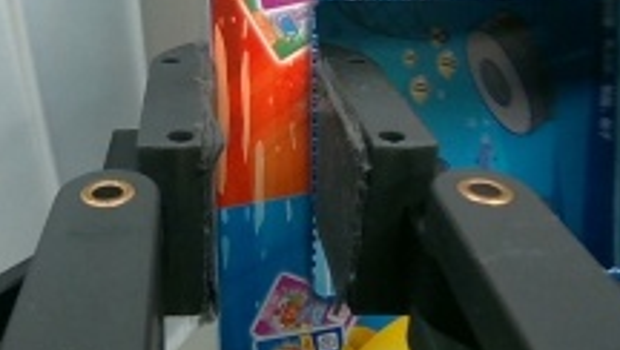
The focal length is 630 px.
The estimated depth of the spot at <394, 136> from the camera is 3.2 inches.
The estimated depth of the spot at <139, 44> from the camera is 5.6 inches.
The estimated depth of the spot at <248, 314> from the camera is 3.6 inches.
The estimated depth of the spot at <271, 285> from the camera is 3.6 inches.
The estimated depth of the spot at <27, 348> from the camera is 2.0 inches.
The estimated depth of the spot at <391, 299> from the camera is 3.4 inches.
